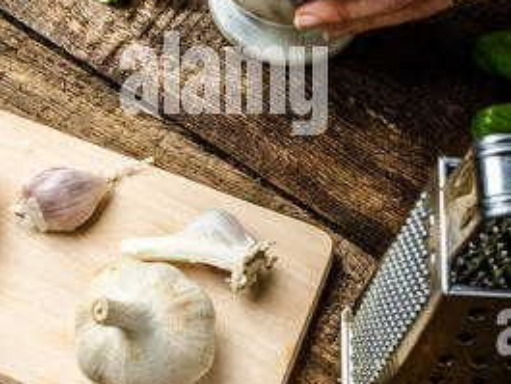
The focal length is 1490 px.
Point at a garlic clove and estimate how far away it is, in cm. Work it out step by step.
Pixel: (209, 247)
Edge pixels: (124, 240), (276, 257)
Apparent size = √((276 − 124)² + (257 − 240)²) = 153 px
Physical size ≈ 7.7 cm
Distance from the camera = focal length × physical size ÷ apparent size = 1490 × 7.7 ÷ 153 = 75.0 cm
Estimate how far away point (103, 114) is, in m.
0.80
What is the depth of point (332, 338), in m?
0.76
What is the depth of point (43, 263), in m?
0.75
